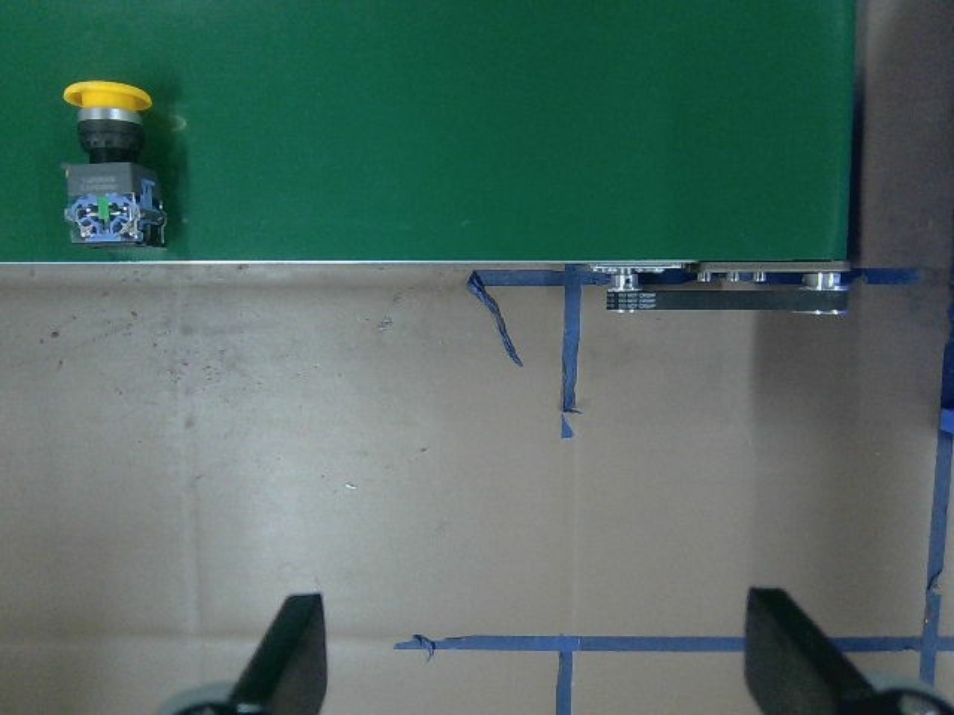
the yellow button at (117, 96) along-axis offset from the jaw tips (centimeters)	20.4
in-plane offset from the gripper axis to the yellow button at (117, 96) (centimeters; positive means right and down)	(-19.4, -16.7)
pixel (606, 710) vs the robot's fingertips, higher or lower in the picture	lower
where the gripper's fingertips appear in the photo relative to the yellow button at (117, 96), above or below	below
